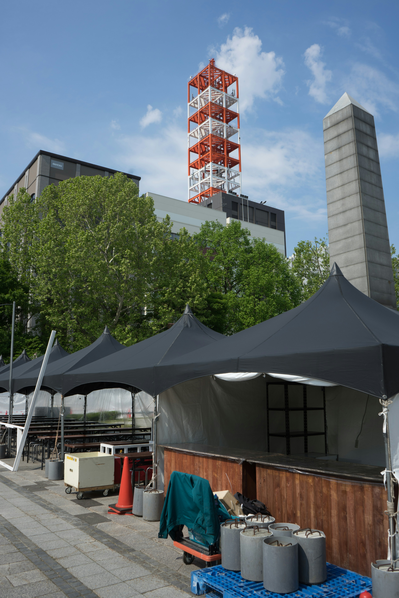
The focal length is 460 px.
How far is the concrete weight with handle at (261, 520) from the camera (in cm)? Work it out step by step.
Edges: (245, 518), (274, 521)
Real size ≈ 36.6 cm
Size in pixels = sqrt((274 - 245)^2 + (521 - 518)^2) = 29 px
Distance = focal length * real size / size in pixels = 460 * 36.6 / 29 = 580.6 cm
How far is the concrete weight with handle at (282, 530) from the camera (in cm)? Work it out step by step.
Edges: (268, 526), (299, 528)
Real size ≈ 35.2 cm
Size in pixels = sqrt((299 - 268)^2 + (528 - 526)^2) = 31 px
Distance = focal length * real size / size in pixels = 460 * 35.2 / 31 = 522.3 cm
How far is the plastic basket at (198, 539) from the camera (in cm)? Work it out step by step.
Edges: (188, 531), (209, 545)
Real size ≈ 33.0 cm
Size in pixels = sqrt((209 - 188)^2 + (545 - 531)^2) = 25 px
Distance = focal length * real size / size in pixels = 460 * 33.0 / 25 = 607.2 cm
